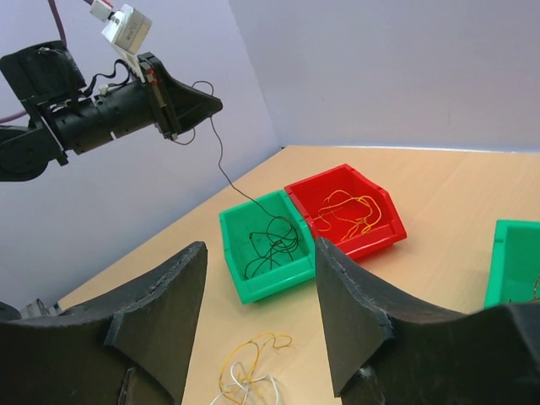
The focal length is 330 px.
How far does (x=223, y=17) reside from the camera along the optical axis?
84.5 centimetres

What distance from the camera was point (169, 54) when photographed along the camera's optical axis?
772mm

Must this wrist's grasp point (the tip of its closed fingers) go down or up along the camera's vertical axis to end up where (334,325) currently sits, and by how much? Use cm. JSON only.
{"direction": "down", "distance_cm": 1.8}

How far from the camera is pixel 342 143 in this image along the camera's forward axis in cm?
86.6

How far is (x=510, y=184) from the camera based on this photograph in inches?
20.09

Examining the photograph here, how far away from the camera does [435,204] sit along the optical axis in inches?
20.82

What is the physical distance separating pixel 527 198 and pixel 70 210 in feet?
2.680

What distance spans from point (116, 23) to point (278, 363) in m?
0.409

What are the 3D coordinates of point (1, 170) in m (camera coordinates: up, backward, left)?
(0.036, -0.350, 0.287)

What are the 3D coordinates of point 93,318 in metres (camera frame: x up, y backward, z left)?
(-0.022, -0.064, 0.035)

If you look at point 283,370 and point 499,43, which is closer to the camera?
point 283,370

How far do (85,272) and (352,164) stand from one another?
64.0 centimetres

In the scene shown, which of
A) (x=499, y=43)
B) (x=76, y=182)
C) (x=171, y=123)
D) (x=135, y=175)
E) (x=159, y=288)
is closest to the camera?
(x=159, y=288)

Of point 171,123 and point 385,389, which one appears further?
point 171,123

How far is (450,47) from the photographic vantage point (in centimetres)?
56.7

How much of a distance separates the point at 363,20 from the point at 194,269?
67.9cm

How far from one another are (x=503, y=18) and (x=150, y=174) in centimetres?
72.9

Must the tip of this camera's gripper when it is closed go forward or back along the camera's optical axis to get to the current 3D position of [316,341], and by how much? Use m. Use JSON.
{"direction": "forward", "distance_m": 0.235}

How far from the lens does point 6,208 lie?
0.623 m

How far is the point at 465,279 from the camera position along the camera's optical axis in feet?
1.277

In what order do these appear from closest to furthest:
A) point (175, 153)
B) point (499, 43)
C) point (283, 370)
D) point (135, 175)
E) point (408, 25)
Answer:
point (283, 370), point (499, 43), point (408, 25), point (135, 175), point (175, 153)

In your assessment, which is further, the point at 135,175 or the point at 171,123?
the point at 135,175

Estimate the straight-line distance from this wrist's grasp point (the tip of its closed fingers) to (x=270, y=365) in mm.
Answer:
280

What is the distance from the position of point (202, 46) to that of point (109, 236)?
507mm

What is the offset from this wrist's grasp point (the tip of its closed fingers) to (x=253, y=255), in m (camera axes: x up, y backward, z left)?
(-0.064, -0.408, 0.025)

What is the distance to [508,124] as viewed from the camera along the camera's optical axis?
573 millimetres

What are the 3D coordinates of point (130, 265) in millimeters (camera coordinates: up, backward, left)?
(-125, -690, 293)
